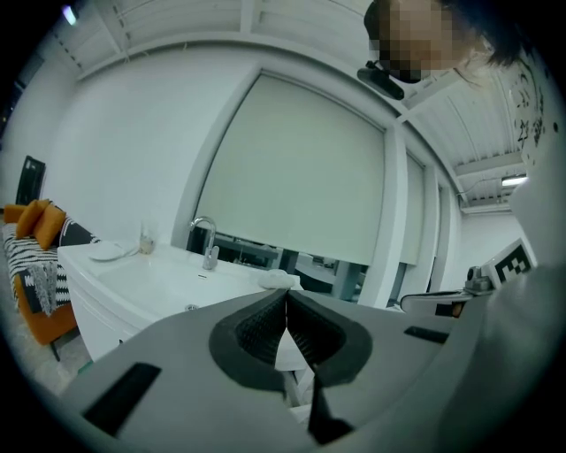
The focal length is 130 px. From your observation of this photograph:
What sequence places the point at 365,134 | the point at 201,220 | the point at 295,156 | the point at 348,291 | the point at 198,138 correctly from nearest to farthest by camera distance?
the point at 201,220 < the point at 198,138 < the point at 295,156 < the point at 365,134 < the point at 348,291

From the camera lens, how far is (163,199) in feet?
1.957

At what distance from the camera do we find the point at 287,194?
93.4 centimetres

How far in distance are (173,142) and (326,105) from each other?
1358 millimetres

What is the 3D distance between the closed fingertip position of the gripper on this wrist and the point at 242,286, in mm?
550

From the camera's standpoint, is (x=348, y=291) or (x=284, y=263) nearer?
(x=284, y=263)

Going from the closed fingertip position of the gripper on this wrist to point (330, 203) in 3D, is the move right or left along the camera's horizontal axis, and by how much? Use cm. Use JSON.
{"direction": "right", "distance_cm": 35.0}

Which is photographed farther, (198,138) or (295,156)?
(295,156)

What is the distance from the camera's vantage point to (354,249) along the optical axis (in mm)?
1064

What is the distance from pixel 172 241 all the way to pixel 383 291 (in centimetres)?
164.8

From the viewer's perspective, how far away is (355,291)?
1432 millimetres

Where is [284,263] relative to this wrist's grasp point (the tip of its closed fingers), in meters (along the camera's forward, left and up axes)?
(0.979, 0.011, -0.264)

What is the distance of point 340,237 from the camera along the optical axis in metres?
1.030

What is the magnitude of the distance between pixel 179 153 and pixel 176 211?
1.143ft

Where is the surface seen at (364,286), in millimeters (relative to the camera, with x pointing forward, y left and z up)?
(1113, -775, -592)

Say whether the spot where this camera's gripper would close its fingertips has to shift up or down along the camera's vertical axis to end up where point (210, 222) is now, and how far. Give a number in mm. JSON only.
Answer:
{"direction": "up", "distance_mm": 66}

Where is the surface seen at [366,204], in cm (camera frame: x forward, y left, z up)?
(109.9, -74.6, 18.7)

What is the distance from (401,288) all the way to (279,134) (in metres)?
2.458

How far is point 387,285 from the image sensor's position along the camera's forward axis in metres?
0.982

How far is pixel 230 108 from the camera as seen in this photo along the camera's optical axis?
762 millimetres

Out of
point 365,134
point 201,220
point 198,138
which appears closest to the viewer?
point 201,220

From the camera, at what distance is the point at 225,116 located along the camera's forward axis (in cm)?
76.1

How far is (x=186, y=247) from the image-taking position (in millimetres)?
801

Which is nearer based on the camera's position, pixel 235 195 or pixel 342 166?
pixel 235 195

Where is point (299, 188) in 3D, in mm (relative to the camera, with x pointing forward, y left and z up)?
(953, -107, 267)

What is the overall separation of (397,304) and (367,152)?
198.2 cm

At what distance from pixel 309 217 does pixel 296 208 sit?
12.0 cm
